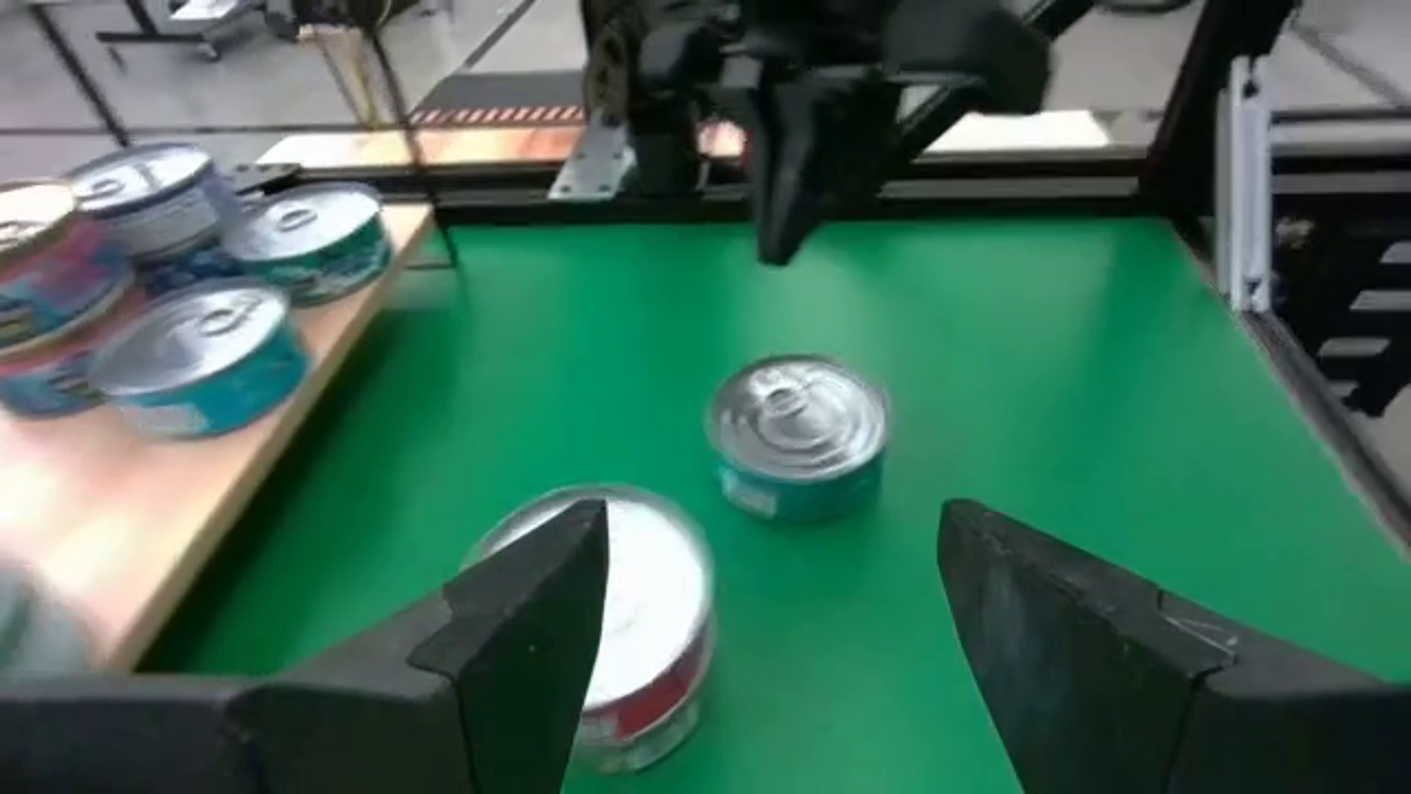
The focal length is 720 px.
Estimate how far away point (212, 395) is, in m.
0.319
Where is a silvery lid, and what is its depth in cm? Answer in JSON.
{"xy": [311, 217], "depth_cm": 41.3}
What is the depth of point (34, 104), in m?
3.094
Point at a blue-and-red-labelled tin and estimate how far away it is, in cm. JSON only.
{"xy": [67, 267], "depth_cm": 32.3}
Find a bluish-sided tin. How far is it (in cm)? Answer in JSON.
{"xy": [801, 417], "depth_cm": 32.5}
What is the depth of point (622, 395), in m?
0.399
